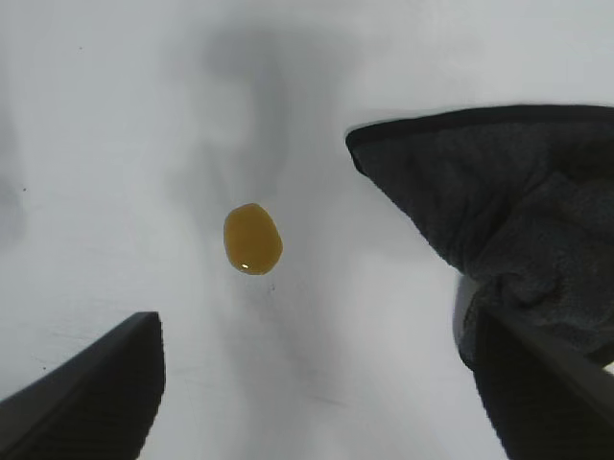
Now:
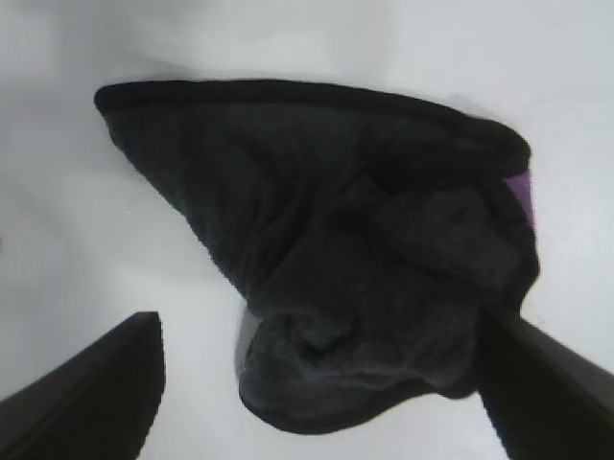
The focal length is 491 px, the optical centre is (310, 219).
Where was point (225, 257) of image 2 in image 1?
[444, 242]
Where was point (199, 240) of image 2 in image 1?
[420, 233]
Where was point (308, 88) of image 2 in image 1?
[501, 111]
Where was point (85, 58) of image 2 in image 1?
[337, 115]
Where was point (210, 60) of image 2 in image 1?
[423, 103]
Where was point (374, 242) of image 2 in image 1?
[568, 223]
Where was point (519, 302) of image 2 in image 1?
out of view
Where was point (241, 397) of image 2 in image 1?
[461, 354]
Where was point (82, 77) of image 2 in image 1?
[335, 128]
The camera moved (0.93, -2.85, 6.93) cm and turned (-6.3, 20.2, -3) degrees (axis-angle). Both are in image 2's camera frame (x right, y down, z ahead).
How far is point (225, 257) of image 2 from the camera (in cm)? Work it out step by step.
Match in image 1: (444, 242)
Lens distortion: small
With the camera's turn undone = (444, 242) rotated by (6.3, -20.2, 3) degrees = (268, 190)
Parallax in y = 190 − 257 = -67 px
Pixels from centre = 190 − 219 = -29 px
Depth = (focal length × move down − pixels from centre × move ahead) / parallax = (491 × (-2.85) − (-29) × 6.93) / (-67) = (-1399.35 − (-200.97)) / (-67) = -1198.38 / (-67) = 17.9 cm
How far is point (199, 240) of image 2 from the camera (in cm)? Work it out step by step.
Match in image 1: (420, 233)
Lens distortion: small
With the camera's turn undone = (420, 233) rotated by (6.3, -20.2, 3) degrees = (245, 180)
Parallax in y = 180 − 240 = -60 px
Pixels from centre = 180 − 219 = -39 px
Depth = (focal length × move down − pixels from centre × move ahead) / parallax = (491 × (-2.85) − (-39) × 6.93) / (-60) = (-1399.35 − (-270.27)) / (-60) = -1129.08 / (-60) = 18.8 cm
